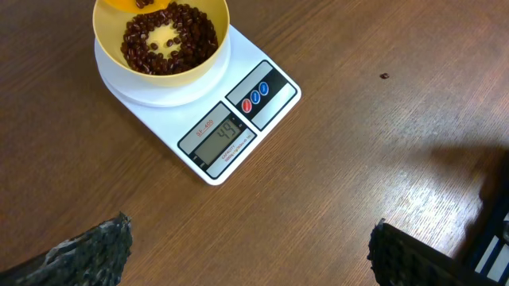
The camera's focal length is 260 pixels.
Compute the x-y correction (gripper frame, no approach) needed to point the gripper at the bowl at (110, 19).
5.3 in to the left / 2.8 in up.
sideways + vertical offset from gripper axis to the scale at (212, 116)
1.8 in to the left / 1.0 in down.
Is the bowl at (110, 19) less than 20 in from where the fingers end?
Yes.
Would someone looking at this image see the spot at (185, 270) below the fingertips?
Yes.
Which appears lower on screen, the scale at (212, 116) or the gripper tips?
The gripper tips.
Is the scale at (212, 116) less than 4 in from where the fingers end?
No.
